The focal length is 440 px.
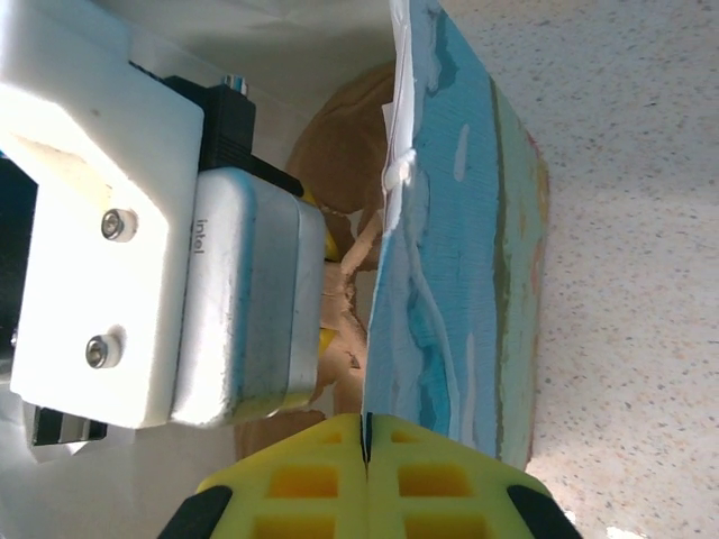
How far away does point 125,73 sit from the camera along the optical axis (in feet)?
0.21

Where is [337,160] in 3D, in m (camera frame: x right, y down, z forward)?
(-0.011, -0.056, 0.215)

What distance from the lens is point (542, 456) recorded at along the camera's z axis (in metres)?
0.30

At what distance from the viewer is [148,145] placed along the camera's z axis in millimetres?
66

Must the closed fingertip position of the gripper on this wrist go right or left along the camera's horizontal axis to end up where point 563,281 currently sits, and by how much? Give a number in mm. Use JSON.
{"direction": "right", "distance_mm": 142}

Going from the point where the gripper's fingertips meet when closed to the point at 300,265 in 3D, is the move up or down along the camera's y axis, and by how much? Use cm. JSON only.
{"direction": "up", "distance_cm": 3.6}

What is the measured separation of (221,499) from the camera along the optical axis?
6.0cm

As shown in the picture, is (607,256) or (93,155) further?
(607,256)

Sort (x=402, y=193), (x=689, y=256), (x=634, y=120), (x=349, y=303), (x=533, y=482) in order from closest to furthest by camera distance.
(x=533, y=482) → (x=402, y=193) → (x=349, y=303) → (x=689, y=256) → (x=634, y=120)

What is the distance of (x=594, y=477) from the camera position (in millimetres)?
290

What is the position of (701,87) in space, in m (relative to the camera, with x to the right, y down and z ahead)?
(0.226, -0.124, 0.289)

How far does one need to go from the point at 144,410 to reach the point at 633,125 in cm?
34.8

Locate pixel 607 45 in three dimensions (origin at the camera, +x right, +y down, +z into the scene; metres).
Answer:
(0.178, -0.166, 0.315)

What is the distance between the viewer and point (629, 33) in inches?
12.20

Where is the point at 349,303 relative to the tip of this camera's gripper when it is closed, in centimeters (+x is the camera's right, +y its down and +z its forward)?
(-0.5, -2.4, 6.6)

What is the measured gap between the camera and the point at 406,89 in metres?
0.10

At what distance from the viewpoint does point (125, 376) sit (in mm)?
67

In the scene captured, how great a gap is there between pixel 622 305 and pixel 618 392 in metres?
0.06

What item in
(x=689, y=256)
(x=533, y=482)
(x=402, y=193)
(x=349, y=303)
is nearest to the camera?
(x=533, y=482)

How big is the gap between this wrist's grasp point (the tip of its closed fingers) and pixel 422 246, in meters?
0.05

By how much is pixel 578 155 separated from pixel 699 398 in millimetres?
178

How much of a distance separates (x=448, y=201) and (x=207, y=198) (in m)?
0.08

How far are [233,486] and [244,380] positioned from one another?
0.01m

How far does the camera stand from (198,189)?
70mm

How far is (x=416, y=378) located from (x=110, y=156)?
8.5cm

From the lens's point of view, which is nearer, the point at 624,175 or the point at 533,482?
the point at 533,482

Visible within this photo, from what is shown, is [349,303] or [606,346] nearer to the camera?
[349,303]
